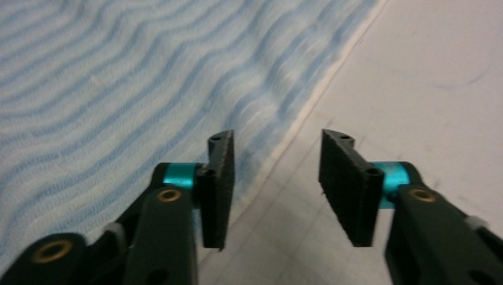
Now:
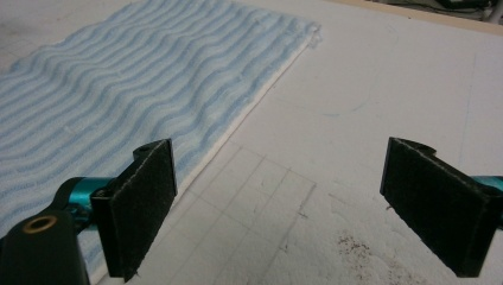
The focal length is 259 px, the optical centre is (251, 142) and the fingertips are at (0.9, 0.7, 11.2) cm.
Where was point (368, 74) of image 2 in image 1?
[484, 33]
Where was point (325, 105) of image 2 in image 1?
[433, 71]
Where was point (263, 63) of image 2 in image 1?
[346, 7]
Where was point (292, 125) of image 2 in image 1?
[394, 96]
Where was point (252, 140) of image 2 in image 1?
[343, 113]
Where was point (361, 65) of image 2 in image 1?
[472, 21]
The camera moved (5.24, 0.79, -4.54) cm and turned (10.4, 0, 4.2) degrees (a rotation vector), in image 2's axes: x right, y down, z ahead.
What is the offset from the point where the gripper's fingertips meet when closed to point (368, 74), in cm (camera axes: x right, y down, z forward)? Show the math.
Same point in image 1: (484, 33)
Lens distortion: small
With the camera's turn undone = (484, 33) rotated by (-10.4, 0, -4.2) degrees = (463, 70)
Shift in x = 463 − 368 = 95 px
Pixels from centre = 463 − 251 = 212 px
Depth = (focal length × move right − pixels from centre × move ahead) ÷ shift = (259 × 5.24 − 212 × (-4.54)) ÷ 95 = (1357.16 − (-962.48)) ÷ 95 = 2319.64 ÷ 95 = 24.4 cm
Right of the camera = (x − centre x) × depth ÷ focal length = (368 − 251) × 24.4 ÷ 259 = 11.0 cm
Down from the camera = (y − centre y) × depth ÷ focal length = (74 − 142) × 24.4 ÷ 259 = -6.4 cm
From the fingertips = (right, down, depth) − fingertips = (11.0, -6.4, 24.4) − (0.9, 0.7, 11.2) = (10.1, -7.1, 13.2) cm
Would closing now pinch that exact spot? no
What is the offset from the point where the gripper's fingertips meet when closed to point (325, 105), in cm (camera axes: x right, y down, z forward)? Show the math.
Same point in image 1: (433, 71)
Lens distortion: small
With the camera's turn undone = (433, 71) rotated by (-10.4, 0, -4.2) degrees = (423, 107)
Shift in x = 423 − 325 = 98 px
Pixels from centre = 423 − 251 = 172 px
Depth = (focal length × move right − pixels from centre × move ahead) ÷ shift = (259 × 5.24 − 172 × (-4.54)) ÷ 98 = (1357.16 − (-780.88)) ÷ 98 = 2138.04 ÷ 98 = 21.8 cm
Right of the camera = (x − centre x) × depth ÷ focal length = (325 − 251) × 21.8 ÷ 259 = 6.2 cm
Down from the camera = (y − centre y) × depth ÷ focal length = (105 − 142) × 21.8 ÷ 259 = -3.1 cm
From the fingertips = (right, down, depth) − fingertips = (6.2, -3.1, 21.8) − (0.9, 0.7, 11.2) = (5.3, -3.8, 10.6) cm
Would closing now pinch that exact spot? no
